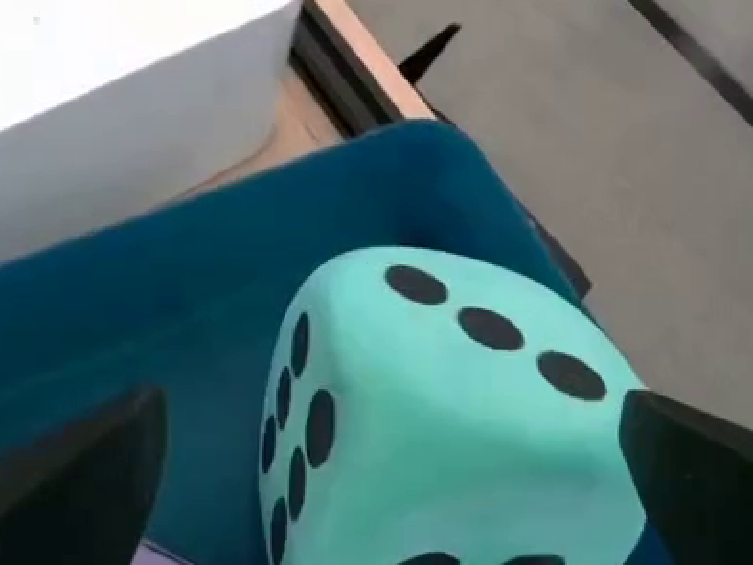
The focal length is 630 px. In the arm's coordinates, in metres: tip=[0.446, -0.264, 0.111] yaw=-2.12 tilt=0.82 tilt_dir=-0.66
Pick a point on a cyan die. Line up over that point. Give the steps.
Cyan die: pixel (445, 447)
Going straight down, the gripper lands at: (383, 434)
Offset right in the image ≈ 0.012 m
Offset up in the image ≈ -0.002 m
Image right, in the arm's axes = (cos(yaw), sin(yaw)) = (cos(-2.12), sin(-2.12)) = (-0.522, -0.853)
Image up, in the arm's axes = (-sin(yaw), cos(yaw)) = (0.853, -0.522)
Move = offset right × image right + offset up × image up = 0.012 × (-0.522, -0.853) + (-0.002) × (0.853, -0.522) = (-0.008, -0.009) m
New position = tip + move = (0.446, -0.264) + (-0.008, -0.009) = (0.438, -0.273) m
Distance to move = √((-0.008)² + (-0.009)²) = 0.012 m
Lined up before moving (within 0.02 m)? 0.012 < 0.02, so yes
